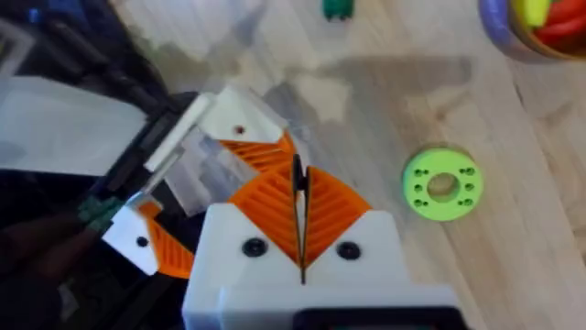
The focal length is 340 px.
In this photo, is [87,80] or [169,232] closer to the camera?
[87,80]

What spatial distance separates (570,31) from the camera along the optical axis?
0.304m

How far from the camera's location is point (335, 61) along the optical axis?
395 mm

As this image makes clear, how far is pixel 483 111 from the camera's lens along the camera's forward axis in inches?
15.16

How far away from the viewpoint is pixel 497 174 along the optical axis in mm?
402

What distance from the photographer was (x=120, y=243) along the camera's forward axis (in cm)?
27.8

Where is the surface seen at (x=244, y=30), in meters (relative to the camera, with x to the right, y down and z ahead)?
(-0.063, -0.155, 0.400)

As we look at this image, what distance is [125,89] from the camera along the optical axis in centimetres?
25.1

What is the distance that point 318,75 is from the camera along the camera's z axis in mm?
402

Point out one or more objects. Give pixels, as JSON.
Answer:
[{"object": "blue bucket", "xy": [536, 28]}]

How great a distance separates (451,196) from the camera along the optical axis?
15.86 inches

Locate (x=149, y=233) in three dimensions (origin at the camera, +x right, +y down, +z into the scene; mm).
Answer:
(-121, 60, 276)

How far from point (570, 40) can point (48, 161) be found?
435mm

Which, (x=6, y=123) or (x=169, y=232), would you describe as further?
(x=169, y=232)

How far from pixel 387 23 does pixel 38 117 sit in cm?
33.6

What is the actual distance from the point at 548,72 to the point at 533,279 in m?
0.259

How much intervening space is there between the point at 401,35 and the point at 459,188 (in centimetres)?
19.0
